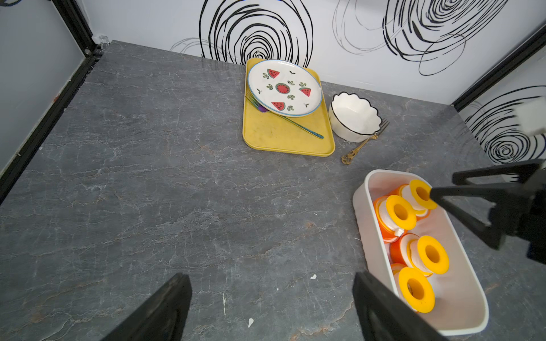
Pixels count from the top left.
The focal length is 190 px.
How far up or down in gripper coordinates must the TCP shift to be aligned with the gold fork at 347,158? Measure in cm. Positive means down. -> +9.2
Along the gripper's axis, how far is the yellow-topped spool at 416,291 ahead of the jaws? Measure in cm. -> 12.6
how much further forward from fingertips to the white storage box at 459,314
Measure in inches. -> 4.4
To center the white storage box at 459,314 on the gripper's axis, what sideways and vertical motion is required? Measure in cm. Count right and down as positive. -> [+30.2, +23.9]
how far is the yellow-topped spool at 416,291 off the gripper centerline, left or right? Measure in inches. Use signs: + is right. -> +9.0
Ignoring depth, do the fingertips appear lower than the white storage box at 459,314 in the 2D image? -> no
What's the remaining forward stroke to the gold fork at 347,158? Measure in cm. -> 36.4
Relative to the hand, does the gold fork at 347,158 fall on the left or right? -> right
